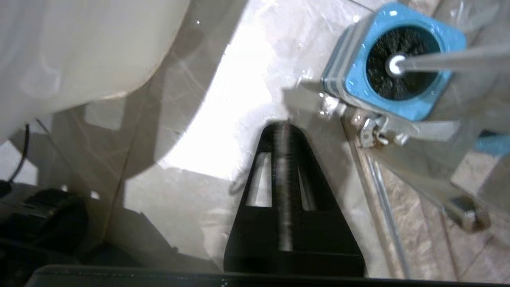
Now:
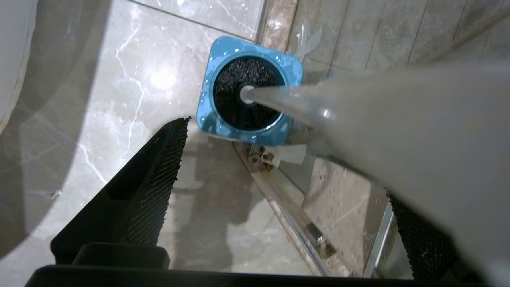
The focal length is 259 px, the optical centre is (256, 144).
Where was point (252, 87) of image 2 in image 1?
[403, 58]
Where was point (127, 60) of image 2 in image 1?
[264, 23]
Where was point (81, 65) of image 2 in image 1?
[224, 23]
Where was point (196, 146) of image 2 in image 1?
[308, 115]
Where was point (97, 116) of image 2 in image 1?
[228, 70]
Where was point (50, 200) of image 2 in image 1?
[176, 137]
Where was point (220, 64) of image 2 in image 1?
[382, 30]
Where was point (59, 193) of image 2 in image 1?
[183, 133]
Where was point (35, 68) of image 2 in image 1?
[189, 21]
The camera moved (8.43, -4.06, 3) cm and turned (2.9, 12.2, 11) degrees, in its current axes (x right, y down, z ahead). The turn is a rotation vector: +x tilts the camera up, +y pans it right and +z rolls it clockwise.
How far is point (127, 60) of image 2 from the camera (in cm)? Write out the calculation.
Match in image 1: (264, 23)
Lens distortion: small
Corrected for the turn = (264, 23) rotated by (-2.9, -12.2, -11) degrees = (187, 42)
Parallax in x = 187 - 127 = 60 px
Pixels from centre = 187 - 256 = -69 px
Depth = (focal length · move right - pixels from centre · move ahead) / parallax = (259 · 8.43 - (-69) · 3) / 60 = (2183.37 - (-207)) / 60 = 2390.37 / 60 = 39.8 cm
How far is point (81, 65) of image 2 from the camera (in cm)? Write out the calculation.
Match in image 1: (224, 23)
Lens distortion: small
Corrected for the turn = (224, 23) rotated by (-2.9, -12.2, -11) degrees = (145, 46)
Parallax in x = 145 - 81 = 64 px
Pixels from centre = 145 - 256 = -111 px
Depth = (focal length · move right - pixels from centre · move ahead) / parallax = (259 · 8.43 - (-111) · 3) / 64 = (2183.37 - (-333)) / 64 = 2516.37 / 64 = 39.3 cm
